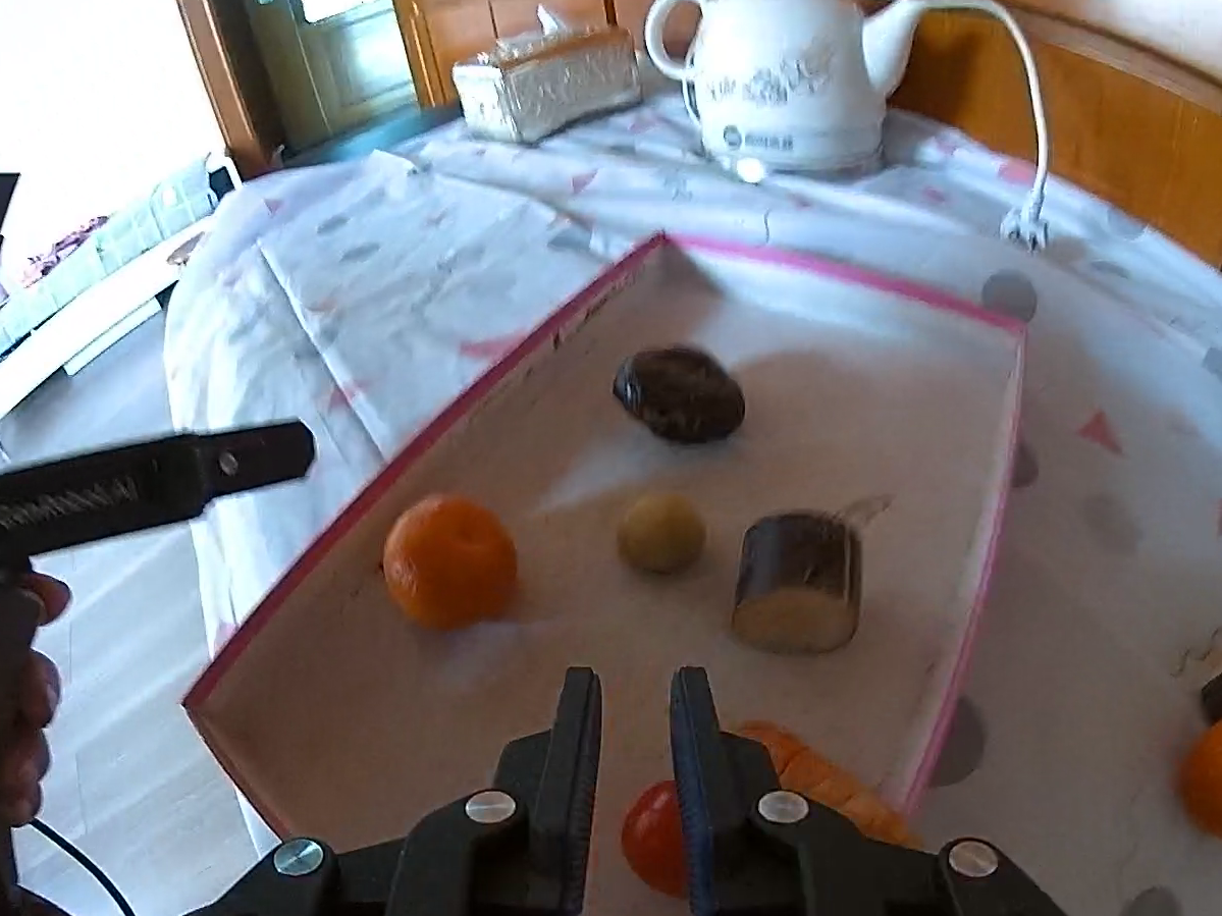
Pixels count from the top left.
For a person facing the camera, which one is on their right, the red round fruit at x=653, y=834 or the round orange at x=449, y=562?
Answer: the round orange
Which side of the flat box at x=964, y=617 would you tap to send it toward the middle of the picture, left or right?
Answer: right
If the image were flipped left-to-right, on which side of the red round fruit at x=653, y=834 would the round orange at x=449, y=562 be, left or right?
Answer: right
